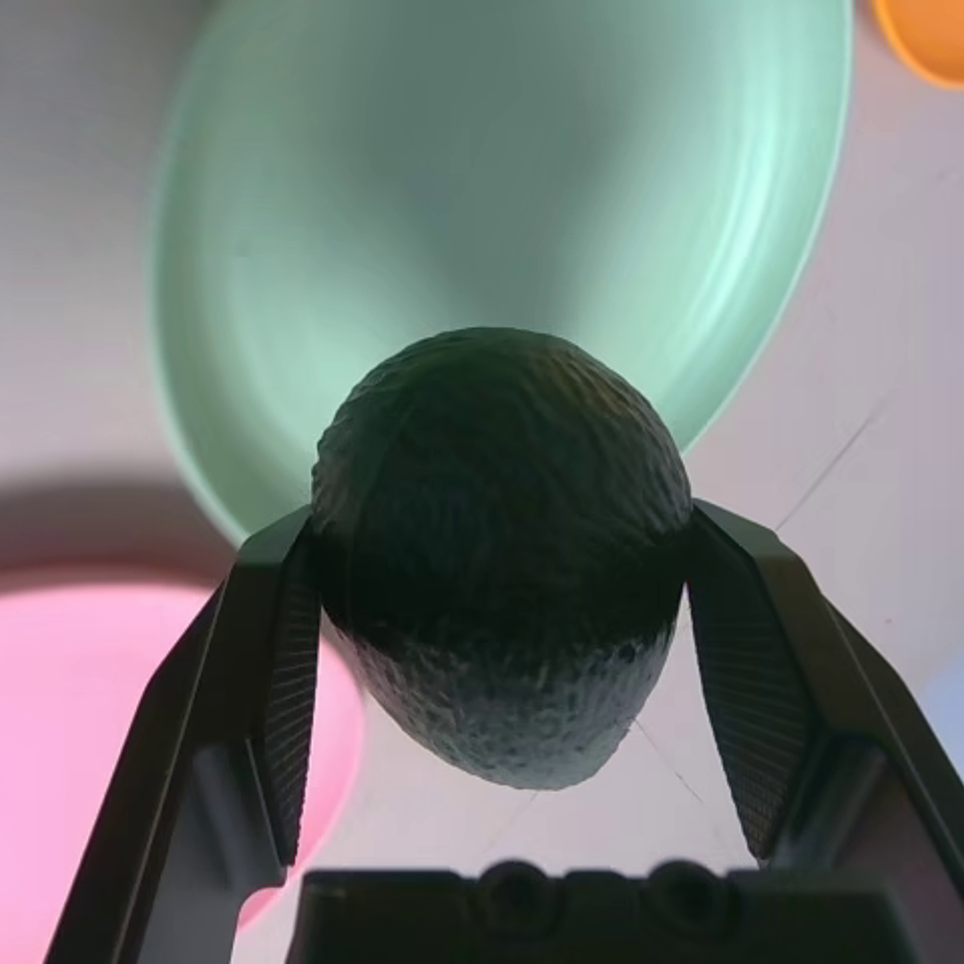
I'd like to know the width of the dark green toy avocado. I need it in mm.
About 49mm.

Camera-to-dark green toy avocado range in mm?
That's 95mm.

